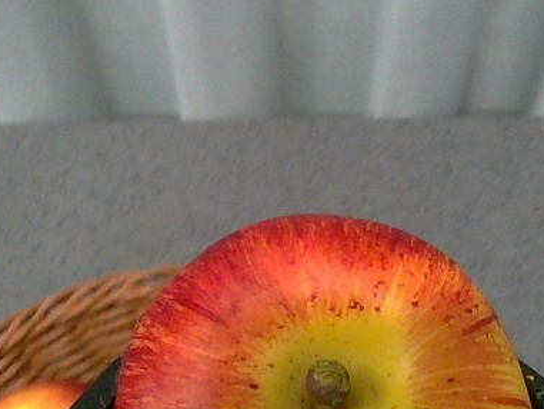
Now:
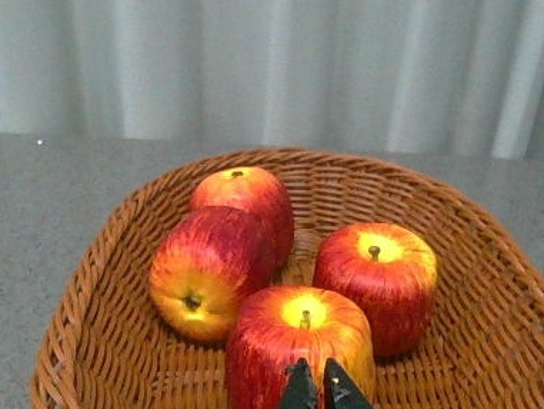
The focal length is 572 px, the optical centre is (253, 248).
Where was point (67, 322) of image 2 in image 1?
out of view
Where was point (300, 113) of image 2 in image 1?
[232, 73]
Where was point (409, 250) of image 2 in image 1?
out of view
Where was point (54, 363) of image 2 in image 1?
out of view
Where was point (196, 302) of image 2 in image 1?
out of view
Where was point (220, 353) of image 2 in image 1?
out of view
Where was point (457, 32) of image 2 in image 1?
out of view
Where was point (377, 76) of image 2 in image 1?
[351, 2]
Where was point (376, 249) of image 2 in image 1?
out of view
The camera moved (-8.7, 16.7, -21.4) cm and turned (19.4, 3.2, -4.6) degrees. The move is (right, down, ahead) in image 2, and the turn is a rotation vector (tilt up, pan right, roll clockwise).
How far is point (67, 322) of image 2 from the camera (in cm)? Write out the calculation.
Same point in image 1: out of view, so can't triangulate
Depth ≈ 25.6 cm
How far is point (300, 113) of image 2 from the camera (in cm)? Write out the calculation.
Same point in image 1: (232, 73)
Lens distortion: small
With the camera's turn undone = (232, 73) rotated by (-19.4, -3.2, 4.6) degrees = (207, 269)
Parallax in y = 269 − 113 = 156 px
Pixels from centre = 269 − 248 = 21 px
Depth = (focal length × move down − pixels from centre × move ahead) ÷ parallax = (572 × 16.7 − 21 × (-21.4)) ÷ 156 = (9552.4 − (-449.4)) ÷ 156 = 10001.8 ÷ 156 = 64.1 cm
